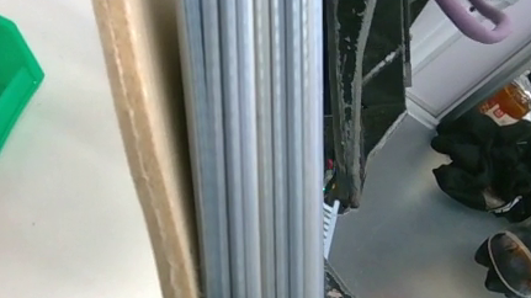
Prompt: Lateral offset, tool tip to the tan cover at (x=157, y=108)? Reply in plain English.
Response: The side-to-side move that centers the gripper on the tan cover at (x=157, y=108) is 14 millimeters to the left.

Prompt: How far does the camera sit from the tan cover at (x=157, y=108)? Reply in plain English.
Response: Seen from the camera, the tan cover at (x=157, y=108) lies at a depth of 71 millimeters.

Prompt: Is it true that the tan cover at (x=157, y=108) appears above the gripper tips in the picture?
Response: Yes.

